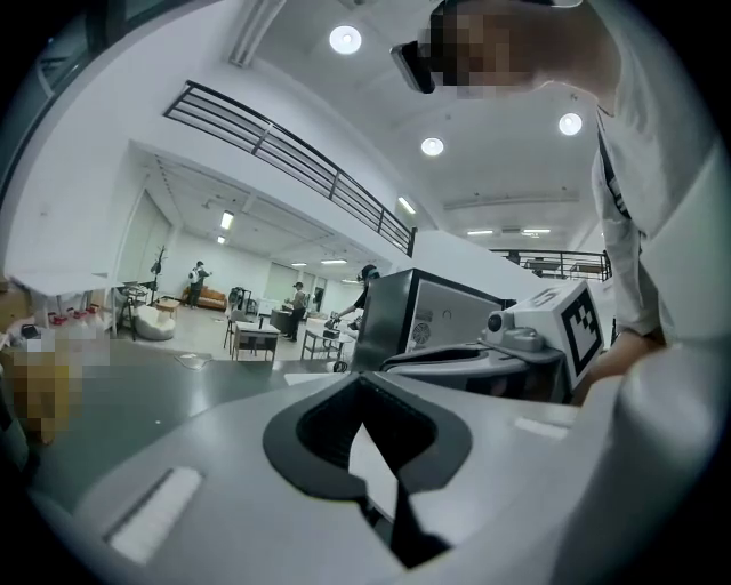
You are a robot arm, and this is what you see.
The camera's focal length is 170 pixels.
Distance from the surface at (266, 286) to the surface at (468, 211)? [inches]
about 335.5 inches
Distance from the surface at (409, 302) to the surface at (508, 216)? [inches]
about 317.1 inches
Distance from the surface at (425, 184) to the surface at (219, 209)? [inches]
about 244.0 inches
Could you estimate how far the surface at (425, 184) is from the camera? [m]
about 5.244 meters
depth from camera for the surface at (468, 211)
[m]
about 5.902 meters
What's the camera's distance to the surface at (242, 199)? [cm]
about 267.4 centimeters
